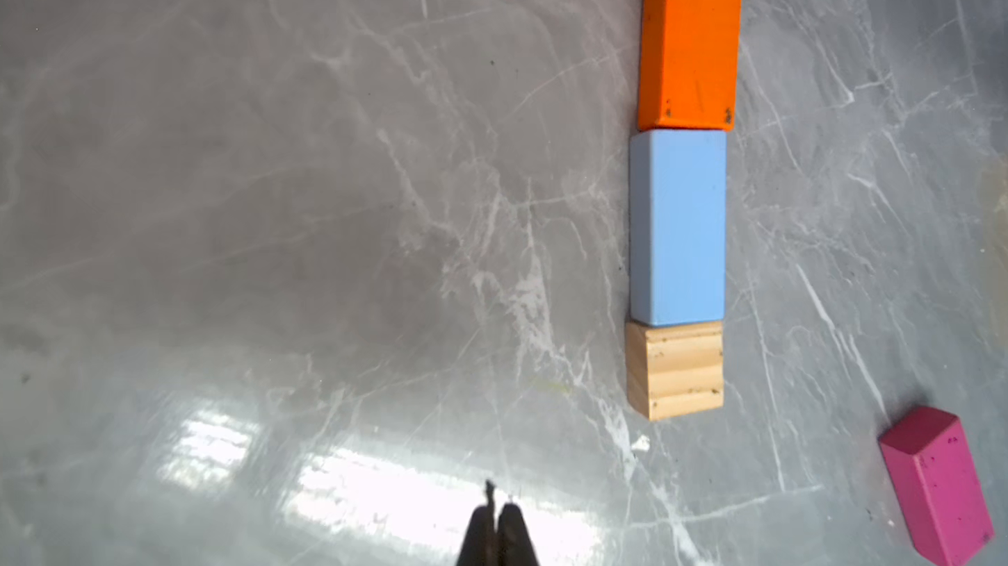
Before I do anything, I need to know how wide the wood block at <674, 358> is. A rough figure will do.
Roughly 3 centimetres.
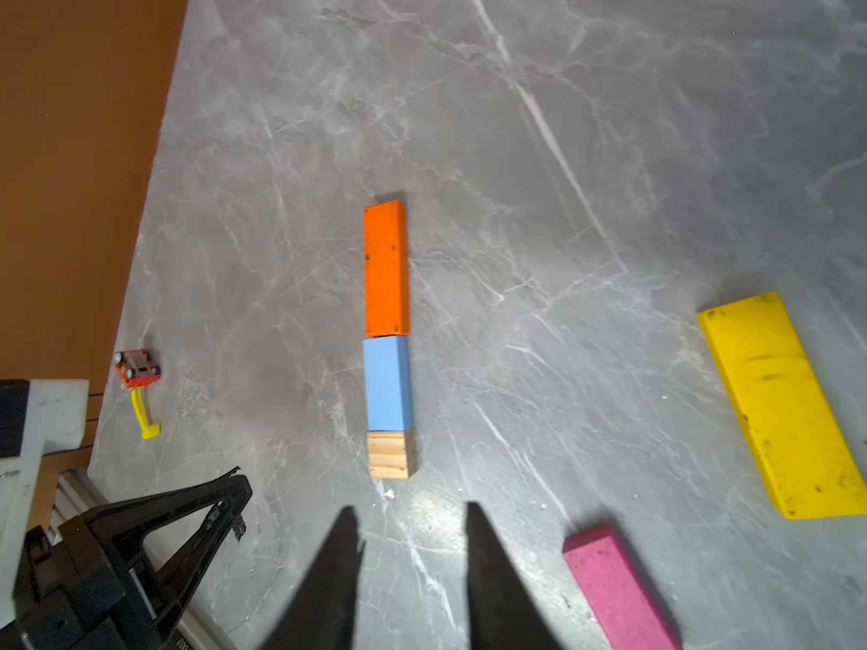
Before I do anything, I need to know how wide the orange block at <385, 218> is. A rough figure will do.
Roughly 3 centimetres.
